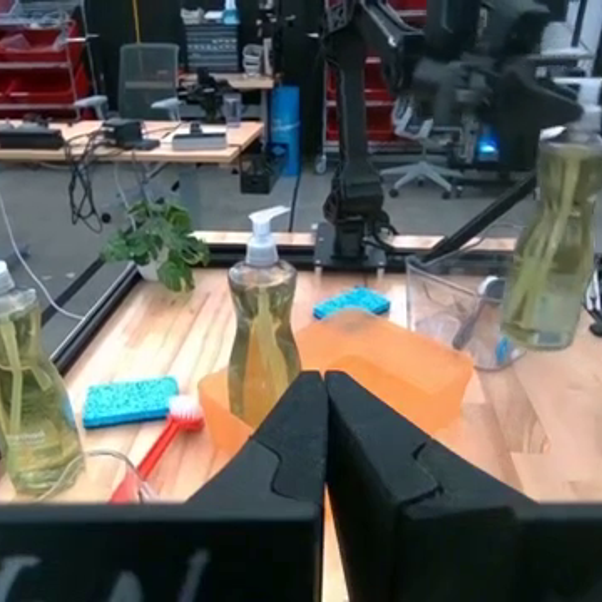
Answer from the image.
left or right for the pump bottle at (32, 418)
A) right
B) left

B)

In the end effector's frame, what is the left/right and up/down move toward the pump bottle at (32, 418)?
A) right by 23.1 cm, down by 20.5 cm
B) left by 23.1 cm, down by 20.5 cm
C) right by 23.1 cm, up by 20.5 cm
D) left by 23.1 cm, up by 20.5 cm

B)

